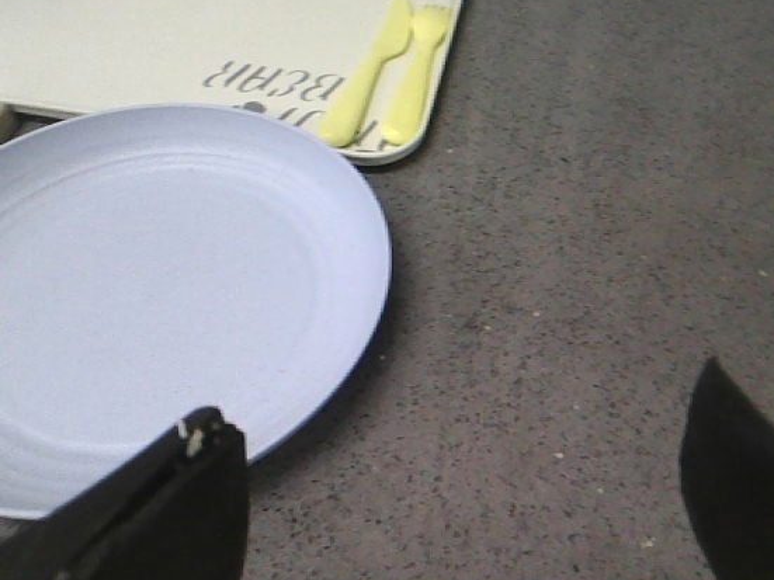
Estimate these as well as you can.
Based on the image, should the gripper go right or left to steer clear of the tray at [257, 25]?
right
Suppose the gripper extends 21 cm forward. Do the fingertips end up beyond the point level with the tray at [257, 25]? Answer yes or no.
no
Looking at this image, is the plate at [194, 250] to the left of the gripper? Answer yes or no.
yes
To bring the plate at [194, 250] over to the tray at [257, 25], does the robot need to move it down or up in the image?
up
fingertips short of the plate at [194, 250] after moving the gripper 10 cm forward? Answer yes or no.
yes
